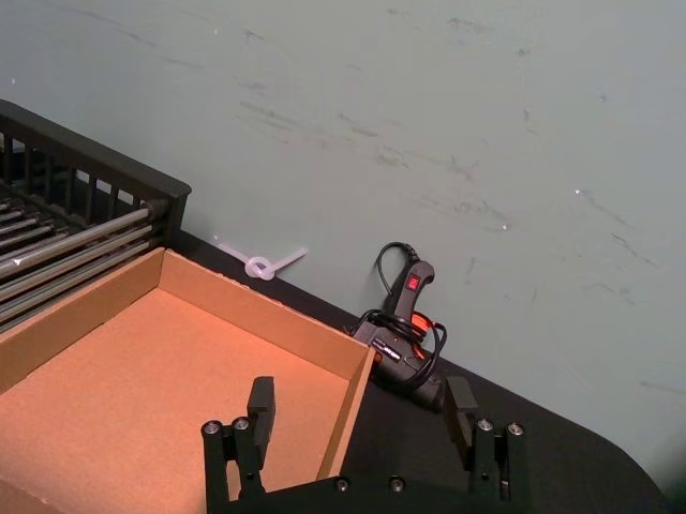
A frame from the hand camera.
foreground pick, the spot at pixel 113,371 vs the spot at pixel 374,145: The spot at pixel 113,371.
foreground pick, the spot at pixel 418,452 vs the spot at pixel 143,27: The spot at pixel 418,452.
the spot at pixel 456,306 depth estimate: 403 mm.
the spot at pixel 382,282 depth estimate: 417 mm.
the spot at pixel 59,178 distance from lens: 389 mm.
